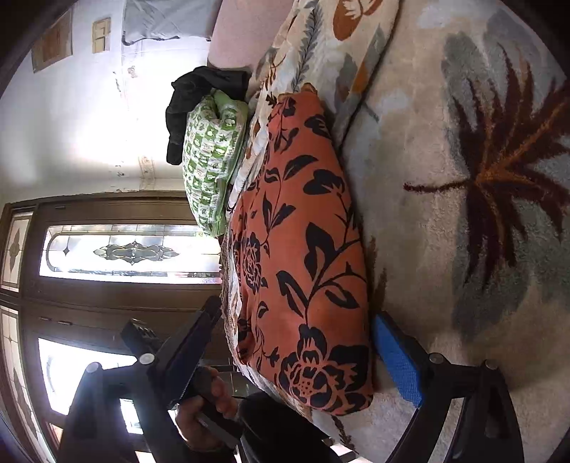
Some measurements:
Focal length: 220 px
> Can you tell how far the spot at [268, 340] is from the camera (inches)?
Maybe 7.2 in.
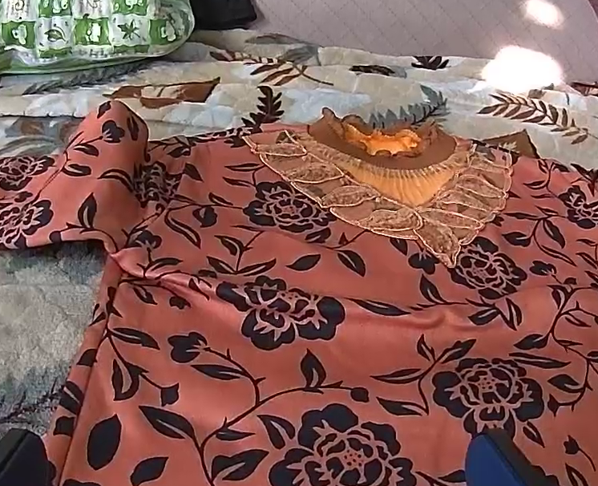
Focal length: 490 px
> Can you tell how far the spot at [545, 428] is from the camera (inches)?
Maybe 10.2 in.
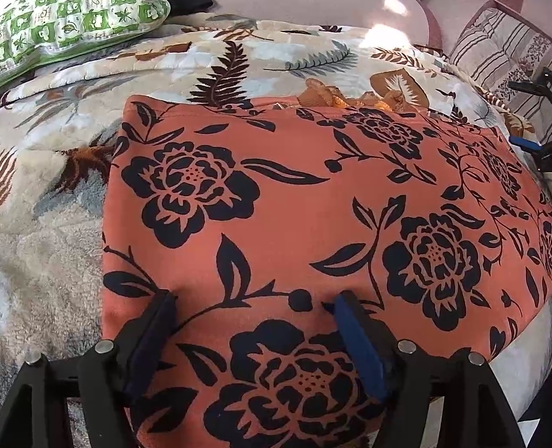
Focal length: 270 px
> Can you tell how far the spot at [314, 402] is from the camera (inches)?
Maybe 3.4 in.
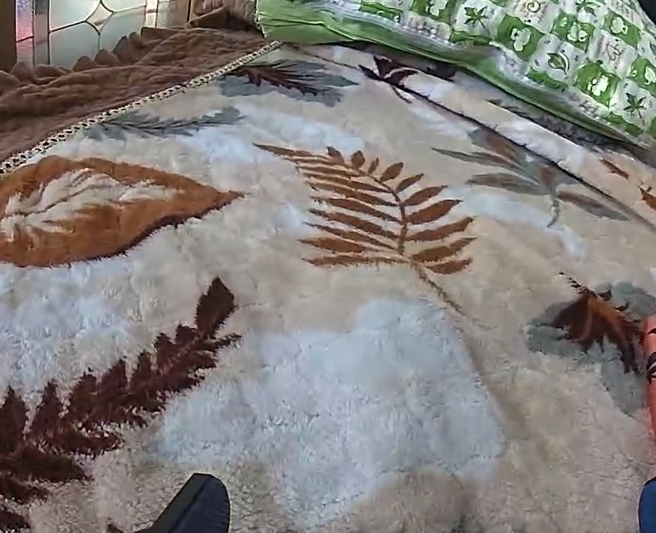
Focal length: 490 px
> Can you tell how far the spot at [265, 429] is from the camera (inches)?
Maybe 6.6 in.
